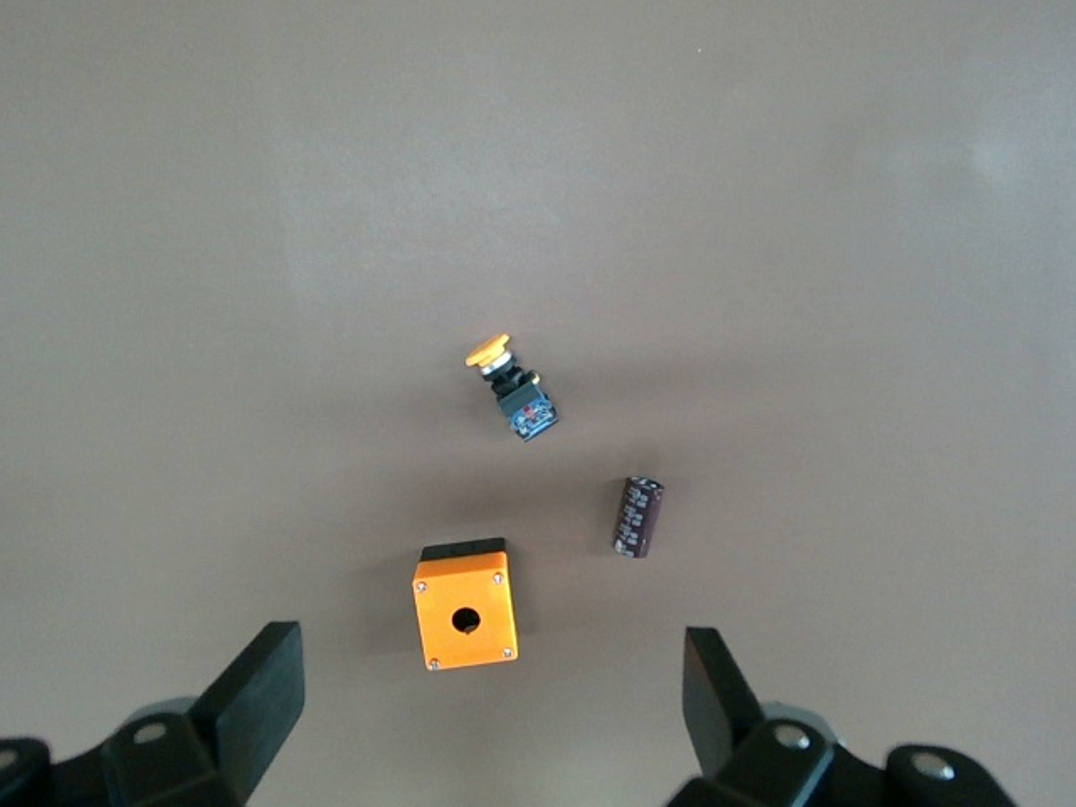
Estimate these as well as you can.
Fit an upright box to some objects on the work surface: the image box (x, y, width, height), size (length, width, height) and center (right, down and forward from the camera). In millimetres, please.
yellow push button switch: [412, 538, 106, 133], [82, 72, 63], [-56, 156, 525] mm
black cylindrical capacitor: [614, 476, 50, 82], [63, 29, 29], [81, 92, 538] mm

